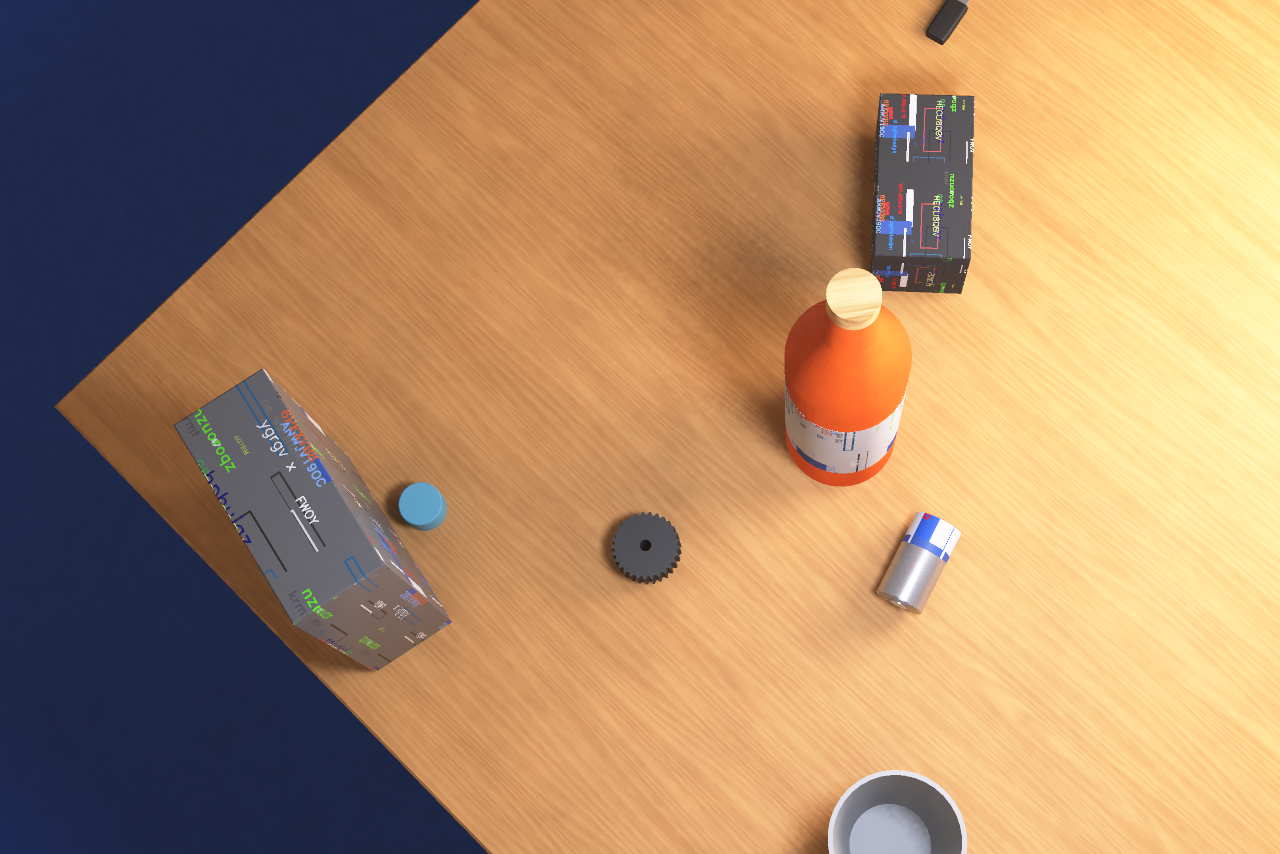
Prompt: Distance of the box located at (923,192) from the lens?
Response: 1.25 m.

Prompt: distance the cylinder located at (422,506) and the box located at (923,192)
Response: 0.40 m.

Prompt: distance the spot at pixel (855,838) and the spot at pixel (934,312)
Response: 0.37 m.

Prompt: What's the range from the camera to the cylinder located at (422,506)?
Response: 1.28 m.

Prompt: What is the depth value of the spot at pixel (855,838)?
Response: 1.22 m.

